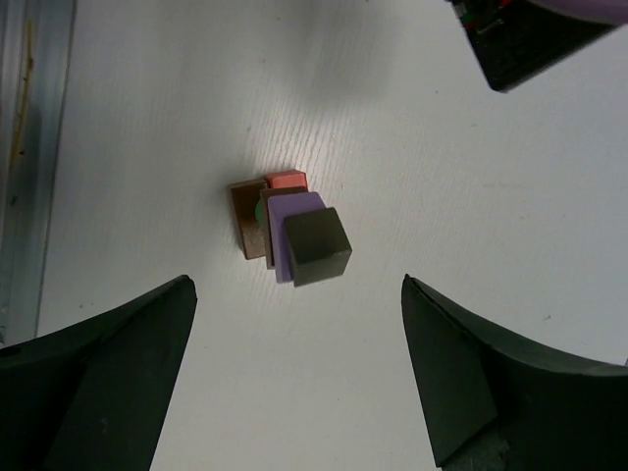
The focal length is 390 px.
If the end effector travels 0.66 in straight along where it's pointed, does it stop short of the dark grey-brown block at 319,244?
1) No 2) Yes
2
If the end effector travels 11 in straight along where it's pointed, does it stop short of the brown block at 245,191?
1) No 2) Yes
1
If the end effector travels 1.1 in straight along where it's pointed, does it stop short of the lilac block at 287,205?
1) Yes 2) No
1
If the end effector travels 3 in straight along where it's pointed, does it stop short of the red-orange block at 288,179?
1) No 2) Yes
2
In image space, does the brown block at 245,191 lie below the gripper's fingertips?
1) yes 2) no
2
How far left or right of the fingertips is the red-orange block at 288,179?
left: 15 mm
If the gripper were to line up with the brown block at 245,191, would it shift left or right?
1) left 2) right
1
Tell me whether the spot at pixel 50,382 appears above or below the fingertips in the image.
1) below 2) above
1
